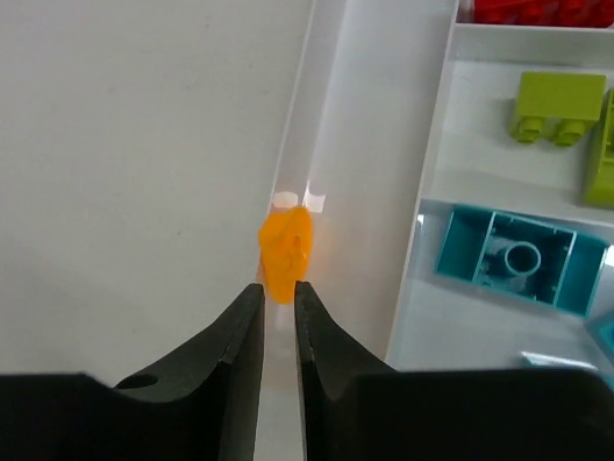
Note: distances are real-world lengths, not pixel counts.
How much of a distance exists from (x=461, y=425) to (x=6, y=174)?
1.275 ft

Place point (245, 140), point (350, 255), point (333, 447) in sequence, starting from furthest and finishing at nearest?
1. point (245, 140)
2. point (350, 255)
3. point (333, 447)

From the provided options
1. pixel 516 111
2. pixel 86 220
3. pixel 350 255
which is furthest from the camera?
pixel 86 220

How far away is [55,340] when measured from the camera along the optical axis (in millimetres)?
306

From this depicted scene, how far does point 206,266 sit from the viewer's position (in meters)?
0.275

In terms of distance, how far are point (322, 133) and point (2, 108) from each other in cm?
26.0

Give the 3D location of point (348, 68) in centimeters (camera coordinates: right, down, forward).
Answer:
(2.3, -9.1, 25.7)

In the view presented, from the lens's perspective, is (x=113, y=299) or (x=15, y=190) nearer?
(x=113, y=299)

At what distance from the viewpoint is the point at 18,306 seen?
31.9cm

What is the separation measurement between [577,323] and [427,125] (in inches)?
4.65

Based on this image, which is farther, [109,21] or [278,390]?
[109,21]

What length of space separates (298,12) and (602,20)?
0.515 ft

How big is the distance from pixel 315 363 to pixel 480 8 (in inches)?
7.43

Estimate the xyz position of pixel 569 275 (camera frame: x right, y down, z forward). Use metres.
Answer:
(0.111, 0.019, 0.196)

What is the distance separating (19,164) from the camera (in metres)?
0.333

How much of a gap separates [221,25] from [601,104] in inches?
8.50

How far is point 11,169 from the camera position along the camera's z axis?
0.335 m

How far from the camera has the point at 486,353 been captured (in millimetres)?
220

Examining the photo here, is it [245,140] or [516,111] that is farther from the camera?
[245,140]

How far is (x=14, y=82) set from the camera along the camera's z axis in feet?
1.126

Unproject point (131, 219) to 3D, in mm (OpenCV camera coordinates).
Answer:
(-114, -7, 296)

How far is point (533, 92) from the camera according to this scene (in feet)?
0.641

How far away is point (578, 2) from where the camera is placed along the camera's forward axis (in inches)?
7.76
